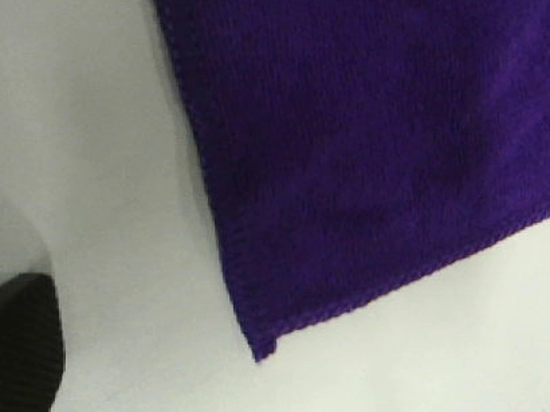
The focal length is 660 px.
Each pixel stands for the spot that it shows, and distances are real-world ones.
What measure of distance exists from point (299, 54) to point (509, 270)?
80 mm

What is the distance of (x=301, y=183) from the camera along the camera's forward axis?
13.9 centimetres

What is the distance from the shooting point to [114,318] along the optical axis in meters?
0.133

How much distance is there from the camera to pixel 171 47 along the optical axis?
0.400 ft

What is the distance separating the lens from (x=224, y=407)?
0.484 feet

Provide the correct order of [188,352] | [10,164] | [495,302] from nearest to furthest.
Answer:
[10,164] < [188,352] < [495,302]

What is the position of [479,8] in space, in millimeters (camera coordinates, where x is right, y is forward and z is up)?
(46, 144, 44)

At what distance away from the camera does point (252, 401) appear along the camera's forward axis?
0.491ft

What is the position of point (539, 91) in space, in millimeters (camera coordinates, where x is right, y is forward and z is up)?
(64, 155, 27)

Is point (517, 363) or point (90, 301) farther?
point (517, 363)

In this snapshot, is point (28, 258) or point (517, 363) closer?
point (28, 258)

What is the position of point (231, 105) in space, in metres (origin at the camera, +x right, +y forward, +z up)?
(-0.009, 0.129, 0.020)

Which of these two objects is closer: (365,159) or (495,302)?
(365,159)

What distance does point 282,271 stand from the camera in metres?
0.143

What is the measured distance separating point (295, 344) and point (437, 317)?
37 mm

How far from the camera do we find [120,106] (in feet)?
0.399

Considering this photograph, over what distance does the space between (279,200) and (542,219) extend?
7.2 centimetres

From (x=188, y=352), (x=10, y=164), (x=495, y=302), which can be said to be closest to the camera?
(x=10, y=164)

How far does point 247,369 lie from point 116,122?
0.060 metres

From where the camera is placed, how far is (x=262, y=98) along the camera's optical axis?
13.1cm

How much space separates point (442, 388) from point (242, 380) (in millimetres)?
54

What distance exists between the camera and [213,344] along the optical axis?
0.142m

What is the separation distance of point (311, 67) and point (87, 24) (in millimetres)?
44
